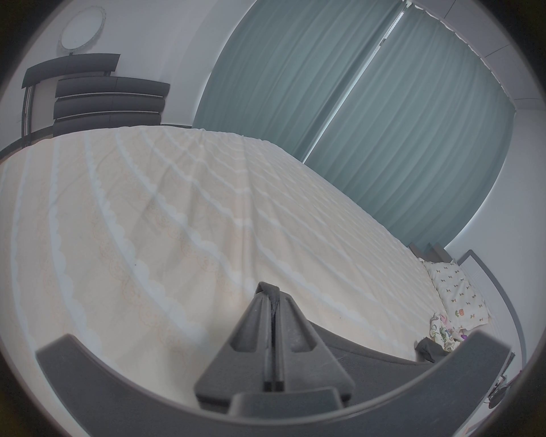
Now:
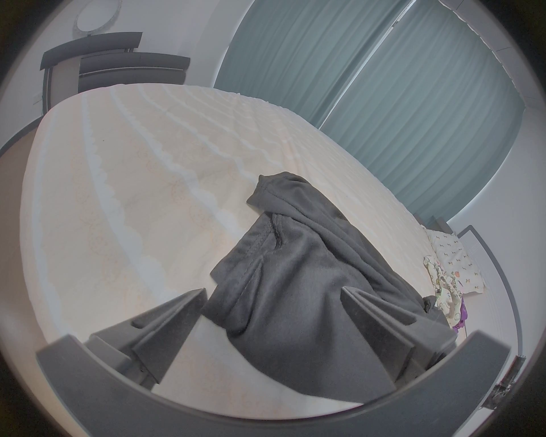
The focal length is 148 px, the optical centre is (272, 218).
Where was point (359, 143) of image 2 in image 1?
[350, 174]
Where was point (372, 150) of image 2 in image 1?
[364, 180]
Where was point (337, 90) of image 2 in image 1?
[323, 116]
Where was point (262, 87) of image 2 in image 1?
[244, 116]
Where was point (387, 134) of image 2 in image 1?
[379, 161]
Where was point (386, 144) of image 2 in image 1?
[378, 172]
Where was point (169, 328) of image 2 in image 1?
on the gripper
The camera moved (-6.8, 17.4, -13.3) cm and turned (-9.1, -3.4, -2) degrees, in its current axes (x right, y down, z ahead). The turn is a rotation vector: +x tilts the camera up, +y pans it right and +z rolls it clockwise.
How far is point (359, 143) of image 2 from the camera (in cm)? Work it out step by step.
Match in image 1: (350, 174)
Lens distortion: too large to triangulate
Depth ≈ 121.8 cm
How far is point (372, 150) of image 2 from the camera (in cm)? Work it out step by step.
Match in image 1: (364, 180)
Lens distortion: too large to triangulate
Depth ≈ 119.0 cm
